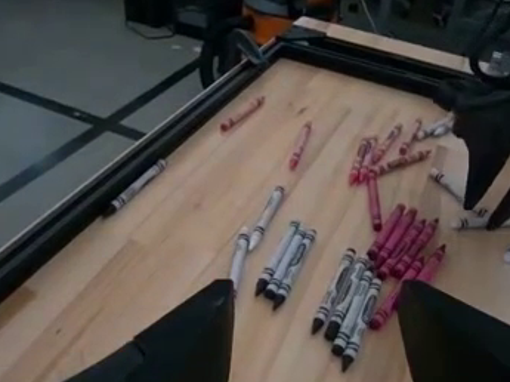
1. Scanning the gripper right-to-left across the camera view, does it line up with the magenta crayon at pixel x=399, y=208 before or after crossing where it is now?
Before.
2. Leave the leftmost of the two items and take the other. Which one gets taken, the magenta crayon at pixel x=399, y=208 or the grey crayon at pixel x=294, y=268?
The magenta crayon.
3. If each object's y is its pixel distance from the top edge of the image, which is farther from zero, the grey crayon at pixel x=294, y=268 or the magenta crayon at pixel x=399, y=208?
The grey crayon.
